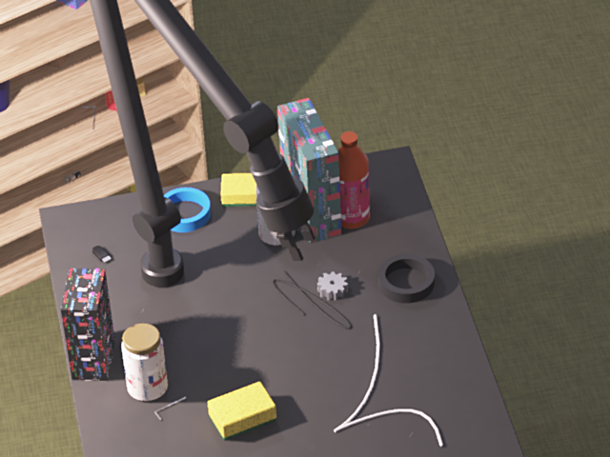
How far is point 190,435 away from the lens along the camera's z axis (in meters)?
3.760

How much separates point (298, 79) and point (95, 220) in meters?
1.508

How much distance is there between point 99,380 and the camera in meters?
3.857

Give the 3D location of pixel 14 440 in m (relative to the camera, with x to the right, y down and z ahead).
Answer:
(-0.616, 0.450, 4.743)

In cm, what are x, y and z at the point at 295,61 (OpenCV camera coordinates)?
(-2.3, -42.1, 561.8)

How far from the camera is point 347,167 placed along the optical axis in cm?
401.0

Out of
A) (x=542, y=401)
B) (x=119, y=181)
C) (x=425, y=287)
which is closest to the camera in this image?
(x=425, y=287)

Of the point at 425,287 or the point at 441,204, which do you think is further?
the point at 441,204

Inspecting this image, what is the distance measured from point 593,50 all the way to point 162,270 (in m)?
1.953

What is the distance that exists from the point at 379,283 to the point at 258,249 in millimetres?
245

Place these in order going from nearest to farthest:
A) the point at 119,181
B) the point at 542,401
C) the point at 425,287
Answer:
the point at 425,287
the point at 542,401
the point at 119,181

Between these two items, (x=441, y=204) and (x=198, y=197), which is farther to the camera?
(x=441, y=204)

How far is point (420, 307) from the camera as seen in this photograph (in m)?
3.957

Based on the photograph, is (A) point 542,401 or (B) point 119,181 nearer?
(A) point 542,401

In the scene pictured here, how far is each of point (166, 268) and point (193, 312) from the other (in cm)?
9.7

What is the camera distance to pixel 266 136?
347.3 cm

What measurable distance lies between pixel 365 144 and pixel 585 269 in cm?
66.3

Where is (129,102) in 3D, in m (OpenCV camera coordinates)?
(-0.297, -0.213, 3.773)

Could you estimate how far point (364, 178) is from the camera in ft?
13.245

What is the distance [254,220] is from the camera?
4.134 metres

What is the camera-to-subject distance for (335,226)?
4.075 meters

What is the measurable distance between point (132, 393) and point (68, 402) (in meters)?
1.026

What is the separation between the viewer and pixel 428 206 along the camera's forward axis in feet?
13.596
